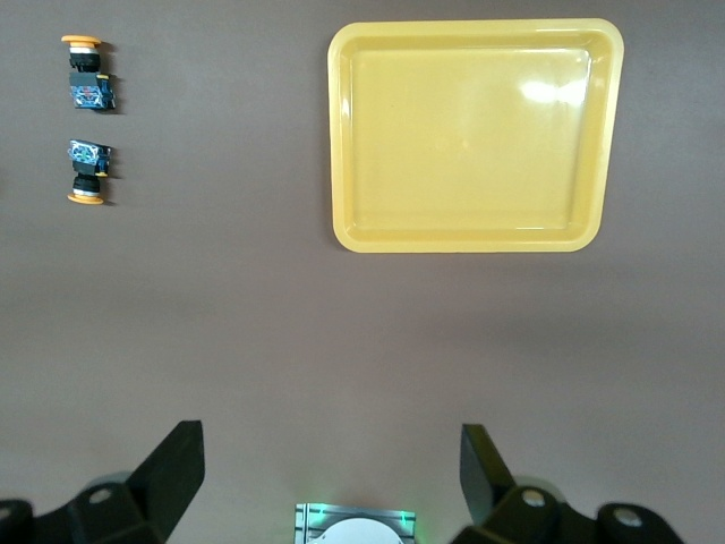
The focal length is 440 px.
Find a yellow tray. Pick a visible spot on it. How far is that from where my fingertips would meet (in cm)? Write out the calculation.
Where the fingertips would meet: pixel (336, 433), depth: about 16.4 cm
Yellow tray: pixel (471, 127), depth: about 54.1 cm
Forward = object depth - fingertip depth = 54.1 - 16.4 = 37.7 cm
Right of the fingertips: about 14.3 cm
Down from the fingertips: about -24.1 cm
Straight-line distance = sqrt(forward^2 + right^2 + down^2) = sqrt(37.7^2 + 14.3^2 + (-24.1)^2) = 47.0 cm
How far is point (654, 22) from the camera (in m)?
0.503
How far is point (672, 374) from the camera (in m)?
0.621
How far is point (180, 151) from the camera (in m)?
0.557
